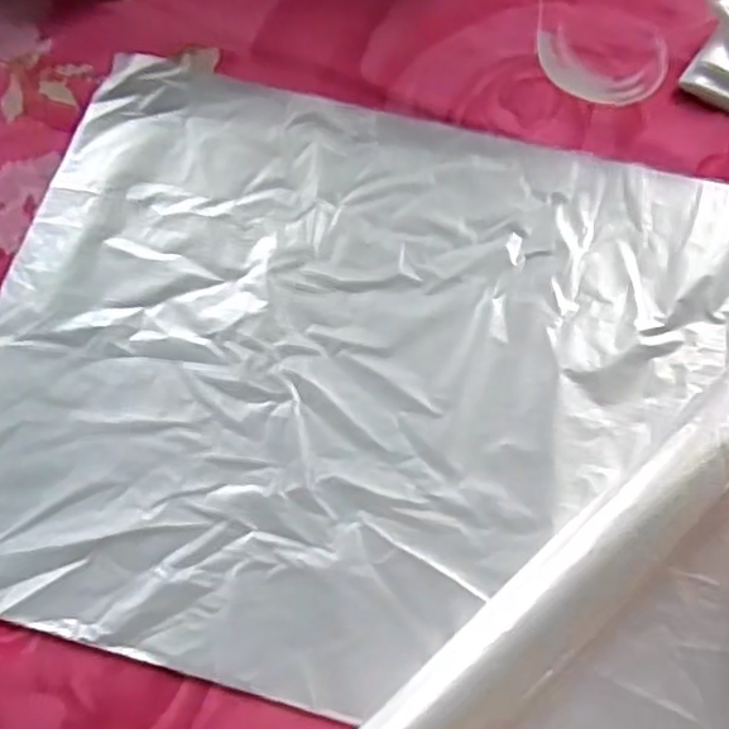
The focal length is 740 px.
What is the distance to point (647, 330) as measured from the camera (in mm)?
356

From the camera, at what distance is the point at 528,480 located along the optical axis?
1.140 ft

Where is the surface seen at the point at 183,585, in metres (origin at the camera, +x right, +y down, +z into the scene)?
(-0.079, 0.106, 0.365)

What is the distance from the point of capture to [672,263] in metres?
0.36

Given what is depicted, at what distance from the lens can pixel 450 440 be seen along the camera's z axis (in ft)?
1.19

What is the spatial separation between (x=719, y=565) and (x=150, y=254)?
1.094 feet

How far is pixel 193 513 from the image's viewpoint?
14.91 inches

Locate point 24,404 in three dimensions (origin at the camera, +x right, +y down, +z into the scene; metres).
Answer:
(-0.162, 0.023, 0.412)

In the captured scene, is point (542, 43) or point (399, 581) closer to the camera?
point (399, 581)

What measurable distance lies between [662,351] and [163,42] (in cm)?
34.3

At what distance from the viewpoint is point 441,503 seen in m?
0.35

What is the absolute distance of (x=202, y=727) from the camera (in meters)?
0.34

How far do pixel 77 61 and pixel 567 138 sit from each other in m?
0.29

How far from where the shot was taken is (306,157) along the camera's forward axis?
432mm

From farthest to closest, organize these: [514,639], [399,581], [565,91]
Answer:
1. [565,91]
2. [399,581]
3. [514,639]

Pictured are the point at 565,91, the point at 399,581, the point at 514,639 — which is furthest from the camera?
the point at 565,91

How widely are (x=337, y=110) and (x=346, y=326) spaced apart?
0.428 feet

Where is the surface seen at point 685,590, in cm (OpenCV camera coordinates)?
(15.0, 10.5, 31.3)

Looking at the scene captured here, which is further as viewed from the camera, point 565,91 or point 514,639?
point 565,91

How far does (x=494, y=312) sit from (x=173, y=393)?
168mm

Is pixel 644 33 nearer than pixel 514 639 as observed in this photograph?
No

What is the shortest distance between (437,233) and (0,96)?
27.0 centimetres

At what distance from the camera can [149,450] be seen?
0.39 metres
